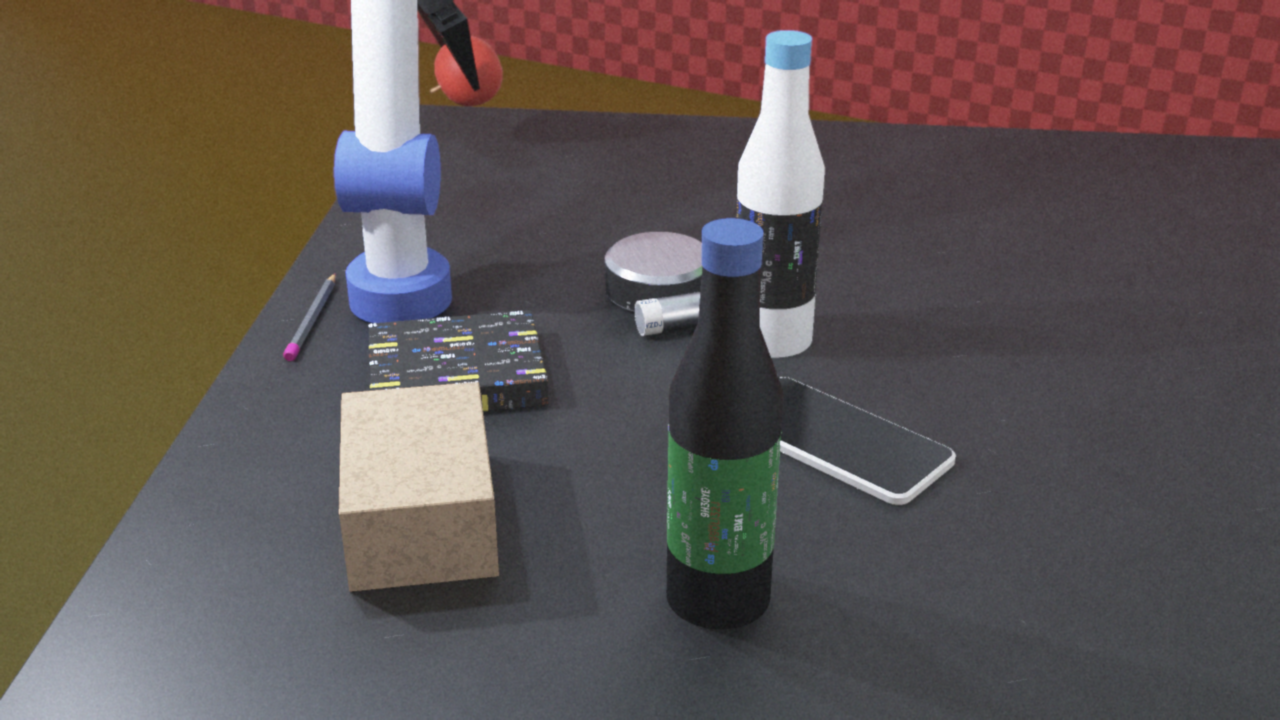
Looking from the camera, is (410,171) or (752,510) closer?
(752,510)

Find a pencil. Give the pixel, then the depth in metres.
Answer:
(309, 320), 1.080 metres

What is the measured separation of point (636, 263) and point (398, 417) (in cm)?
29.0

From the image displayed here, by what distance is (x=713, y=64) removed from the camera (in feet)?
13.308

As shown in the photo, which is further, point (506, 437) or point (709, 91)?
point (709, 91)

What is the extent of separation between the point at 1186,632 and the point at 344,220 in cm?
77.0

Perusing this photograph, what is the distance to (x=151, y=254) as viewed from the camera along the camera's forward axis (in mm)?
3216

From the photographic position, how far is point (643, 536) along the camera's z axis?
2.852 ft

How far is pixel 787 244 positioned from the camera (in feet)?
3.292

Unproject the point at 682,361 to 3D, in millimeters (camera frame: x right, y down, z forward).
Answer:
(22, 1, 743)

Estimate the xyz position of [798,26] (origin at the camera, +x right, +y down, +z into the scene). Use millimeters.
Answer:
(430, -905, 3886)

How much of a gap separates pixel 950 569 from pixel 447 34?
649 millimetres

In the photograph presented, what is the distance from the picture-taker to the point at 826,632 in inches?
31.34

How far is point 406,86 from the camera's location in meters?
1.029

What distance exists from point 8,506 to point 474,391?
1803 millimetres

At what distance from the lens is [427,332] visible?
1.039 m

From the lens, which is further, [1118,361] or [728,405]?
[1118,361]

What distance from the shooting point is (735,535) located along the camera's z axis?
2.508 ft

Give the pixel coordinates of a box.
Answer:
(463, 357)
